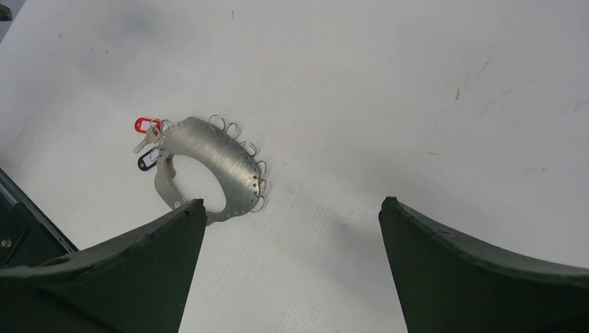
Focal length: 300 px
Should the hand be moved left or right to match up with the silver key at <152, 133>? Left.
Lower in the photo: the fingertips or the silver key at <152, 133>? The fingertips.
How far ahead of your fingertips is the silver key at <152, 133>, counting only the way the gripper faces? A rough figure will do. Around 23 cm.
